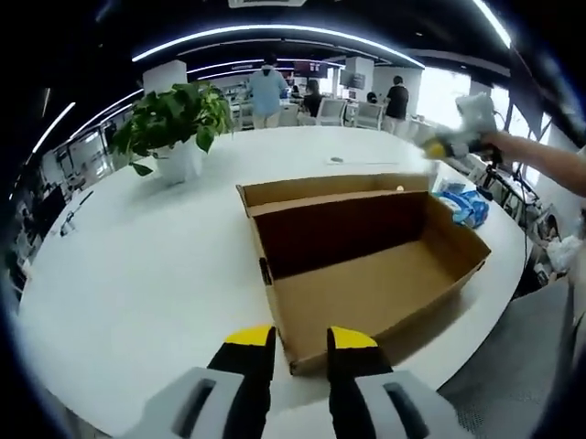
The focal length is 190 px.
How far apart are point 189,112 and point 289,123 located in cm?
270.9

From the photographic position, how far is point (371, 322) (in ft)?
0.67

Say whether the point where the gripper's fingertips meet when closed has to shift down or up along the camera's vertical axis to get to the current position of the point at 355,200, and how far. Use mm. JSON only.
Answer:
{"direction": "up", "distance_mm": 99}

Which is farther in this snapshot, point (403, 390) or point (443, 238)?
point (443, 238)

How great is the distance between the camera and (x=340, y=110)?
7.357 ft

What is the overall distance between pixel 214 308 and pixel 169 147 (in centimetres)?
40.8

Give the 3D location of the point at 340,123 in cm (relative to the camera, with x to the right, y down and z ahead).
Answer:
(54.7, -167.7, 238.7)

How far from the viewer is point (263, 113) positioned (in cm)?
223.2

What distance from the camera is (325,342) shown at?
7.42 inches

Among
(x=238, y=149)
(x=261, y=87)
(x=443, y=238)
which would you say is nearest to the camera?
(x=443, y=238)

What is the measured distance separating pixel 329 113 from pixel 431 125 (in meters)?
3.05

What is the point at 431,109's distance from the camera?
3.12 meters

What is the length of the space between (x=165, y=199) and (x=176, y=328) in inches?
14.17

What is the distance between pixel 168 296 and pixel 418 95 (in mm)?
5797

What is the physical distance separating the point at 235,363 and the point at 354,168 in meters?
0.56

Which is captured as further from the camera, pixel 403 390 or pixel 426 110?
pixel 426 110

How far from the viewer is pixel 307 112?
2.34 metres

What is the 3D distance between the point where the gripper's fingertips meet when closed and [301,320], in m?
0.09

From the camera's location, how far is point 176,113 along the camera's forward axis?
11.31 inches

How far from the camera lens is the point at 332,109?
2176mm

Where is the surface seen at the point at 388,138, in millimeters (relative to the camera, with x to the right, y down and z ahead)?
(501, -584, 929)

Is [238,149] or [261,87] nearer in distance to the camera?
[238,149]

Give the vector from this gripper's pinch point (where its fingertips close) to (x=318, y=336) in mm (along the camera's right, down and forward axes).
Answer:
(20, 57, 69)

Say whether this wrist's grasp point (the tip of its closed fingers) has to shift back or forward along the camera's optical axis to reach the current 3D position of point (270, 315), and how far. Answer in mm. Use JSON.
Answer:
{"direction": "forward", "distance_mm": 90}

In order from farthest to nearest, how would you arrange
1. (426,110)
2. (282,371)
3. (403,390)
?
(426,110) > (282,371) > (403,390)

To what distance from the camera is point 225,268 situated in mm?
260

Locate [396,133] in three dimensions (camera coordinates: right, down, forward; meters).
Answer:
(1.779, -1.995, 2.914)
